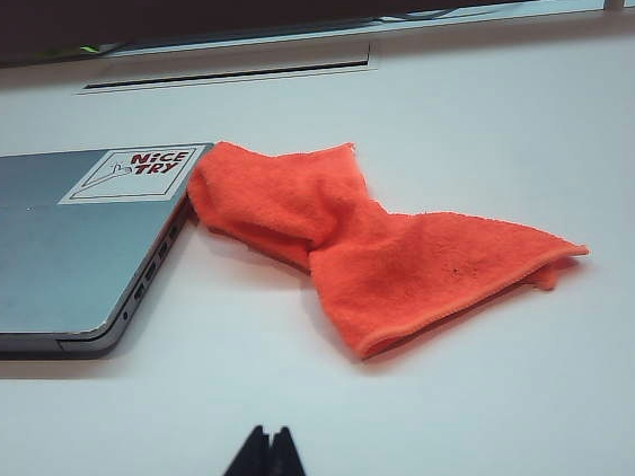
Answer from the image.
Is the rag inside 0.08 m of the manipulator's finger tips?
No.
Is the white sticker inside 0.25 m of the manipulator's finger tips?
No.
